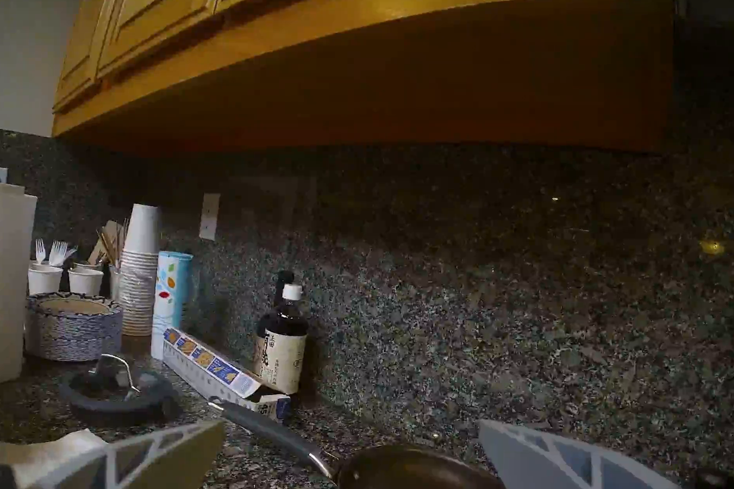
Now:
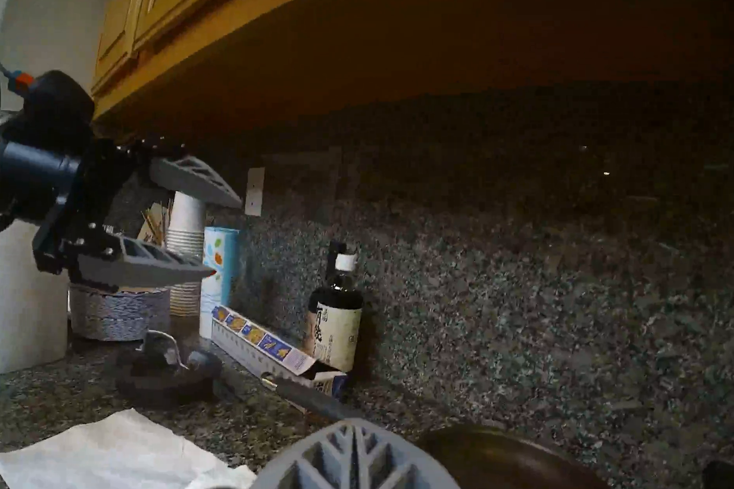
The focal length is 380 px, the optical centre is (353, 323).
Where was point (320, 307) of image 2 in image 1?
[267, 333]
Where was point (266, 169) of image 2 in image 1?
[221, 195]
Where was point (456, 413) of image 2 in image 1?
[391, 432]
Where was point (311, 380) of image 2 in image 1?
[256, 403]
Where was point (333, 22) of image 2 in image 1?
[281, 80]
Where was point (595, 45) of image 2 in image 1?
[513, 111]
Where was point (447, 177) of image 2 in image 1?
[386, 218]
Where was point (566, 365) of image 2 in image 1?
[485, 390]
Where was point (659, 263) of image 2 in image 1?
[564, 303]
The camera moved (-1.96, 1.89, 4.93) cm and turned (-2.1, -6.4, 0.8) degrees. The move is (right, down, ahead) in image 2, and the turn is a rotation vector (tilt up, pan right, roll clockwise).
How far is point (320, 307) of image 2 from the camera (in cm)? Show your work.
Same point in image 1: (267, 333)
Lens distortion: small
With the camera's turn undone = (267, 333) rotated by (2.1, 6.4, -0.8) degrees = (311, 320)
Disparity in y = 320 − 307 = 13 px
Pixels from centre = 320 − 323 = -3 px
Depth = (focal length × move down − pixels from centre × move ahead) ÷ disparity = (380 × 1.89 − (-3) × 4.93) ÷ 13 = (718.2 − (-14.79)) ÷ 13 = 732.99 ÷ 13 = 56.4 cm
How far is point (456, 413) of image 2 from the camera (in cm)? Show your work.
Same point in image 1: (391, 432)
Lens distortion: small
With the camera's turn undone = (391, 432) rotated by (2.1, 6.4, -0.8) degrees = (435, 418)
Disparity in x = 435 − 456 = -21 px
Pixels from centre = 435 − 353 = 82 px
Depth = (focal length × move right − pixels from centre × move ahead) ÷ disparity = (380 × (-1.96) − 82 × 4.93) ÷ (-21) = (-744.8 − 404.26) ÷ (-21) = -1149.06 ÷ (-21) = 54.7 cm
